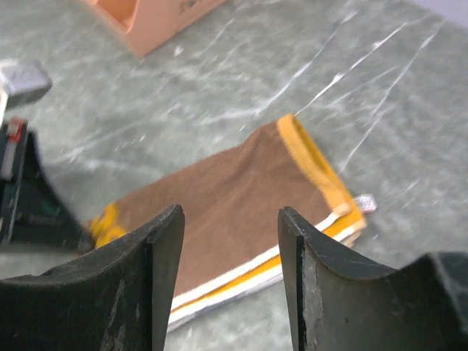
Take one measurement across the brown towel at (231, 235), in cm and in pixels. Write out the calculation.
Physical size ≈ 12.9 cm
Edge pixels: (195, 163), (258, 288)
Size in pixels = √((258 − 195)² + (288 − 163)²) = 140 px
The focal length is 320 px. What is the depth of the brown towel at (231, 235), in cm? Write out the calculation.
Depth = focal length × physical size ÷ size in pixels = 320 × 12.9 ÷ 140 = 29.5 cm
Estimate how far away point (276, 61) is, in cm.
39.2
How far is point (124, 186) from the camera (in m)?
0.34
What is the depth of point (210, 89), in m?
0.38
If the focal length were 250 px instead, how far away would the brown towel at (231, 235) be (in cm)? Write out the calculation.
Depth = focal length × physical size ÷ size in pixels = 250 × 12.9 ÷ 140 = 23.0 cm
